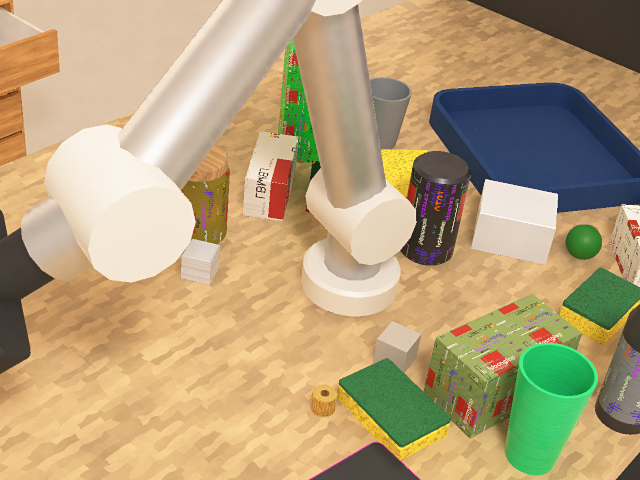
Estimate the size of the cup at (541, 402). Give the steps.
Real size ≈ 12.5 cm
Edges: (510, 463), (570, 348)
Apparent size = √((570 − 510)² + (463 − 348)²) = 130 px
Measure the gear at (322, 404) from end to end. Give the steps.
Real size ≈ 3.1 cm
Edges: (321, 415), (325, 384)
Apparent size = √((325 − 321)² + (415 − 384)²) = 31 px
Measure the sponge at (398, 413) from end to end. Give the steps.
Real size ≈ 10.0 cm
Edges: (357, 372), (429, 444)
Apparent size = √((429 − 357)² + (444 − 372)²) = 102 px
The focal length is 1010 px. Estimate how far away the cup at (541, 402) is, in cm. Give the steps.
Depth = focal length × real size / apparent size = 1010 × 12.5 / 130 = 97.1 cm
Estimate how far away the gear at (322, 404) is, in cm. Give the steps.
Depth = focal length × real size / apparent size = 1010 × 3.1 / 31 = 101.0 cm
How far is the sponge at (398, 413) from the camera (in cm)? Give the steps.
Depth = focal length × real size / apparent size = 1010 × 10.0 / 102 = 99.0 cm
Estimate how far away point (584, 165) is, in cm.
140.0
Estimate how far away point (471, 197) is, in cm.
131.4
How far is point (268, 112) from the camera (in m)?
1.44
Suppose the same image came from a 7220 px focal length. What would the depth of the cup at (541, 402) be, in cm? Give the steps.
Depth = focal length × real size / apparent size = 7220 × 12.5 / 130 = 694.2 cm
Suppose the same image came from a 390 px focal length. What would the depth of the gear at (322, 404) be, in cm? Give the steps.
Depth = focal length × real size / apparent size = 390 × 3.1 / 31 = 39.0 cm
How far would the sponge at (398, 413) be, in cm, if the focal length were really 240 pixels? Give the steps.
Depth = focal length × real size / apparent size = 240 × 10.0 / 102 = 23.5 cm
